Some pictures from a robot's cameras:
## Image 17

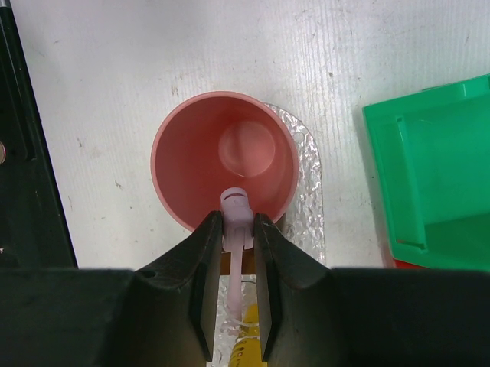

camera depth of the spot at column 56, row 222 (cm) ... 31
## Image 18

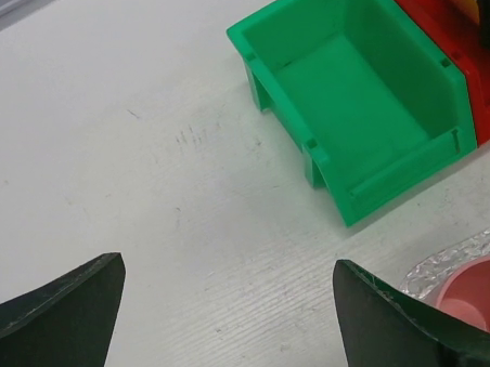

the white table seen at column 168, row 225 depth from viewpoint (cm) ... 39
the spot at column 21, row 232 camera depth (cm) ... 41
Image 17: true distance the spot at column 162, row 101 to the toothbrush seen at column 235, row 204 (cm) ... 16
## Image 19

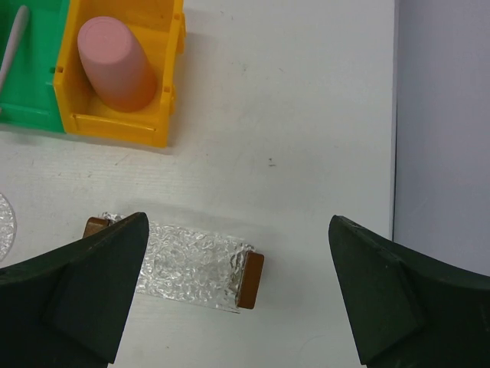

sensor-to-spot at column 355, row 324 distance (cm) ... 11
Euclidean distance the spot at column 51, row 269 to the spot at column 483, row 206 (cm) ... 42
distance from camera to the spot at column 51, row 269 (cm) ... 8
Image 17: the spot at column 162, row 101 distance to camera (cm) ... 26
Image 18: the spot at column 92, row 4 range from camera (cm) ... 49
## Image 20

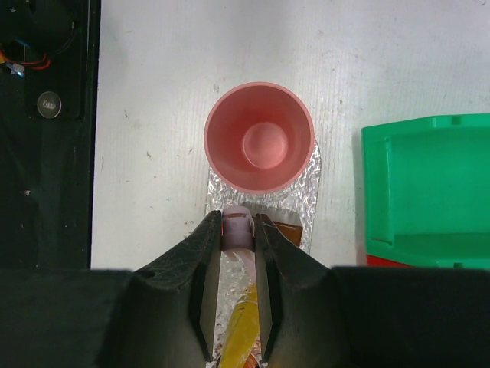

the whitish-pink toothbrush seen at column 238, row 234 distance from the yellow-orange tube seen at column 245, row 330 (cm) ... 13
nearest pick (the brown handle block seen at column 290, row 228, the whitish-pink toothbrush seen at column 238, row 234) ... whitish-pink toothbrush
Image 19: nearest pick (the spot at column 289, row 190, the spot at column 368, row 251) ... spot at column 368, row 251
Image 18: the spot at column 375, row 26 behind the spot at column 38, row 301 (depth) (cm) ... 26
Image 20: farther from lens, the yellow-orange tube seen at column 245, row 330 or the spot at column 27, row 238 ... spot at column 27, row 238
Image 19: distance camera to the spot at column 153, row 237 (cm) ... 39
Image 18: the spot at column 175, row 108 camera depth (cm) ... 43
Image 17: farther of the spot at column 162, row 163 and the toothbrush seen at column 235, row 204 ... spot at column 162, row 163
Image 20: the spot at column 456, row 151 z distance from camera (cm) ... 30
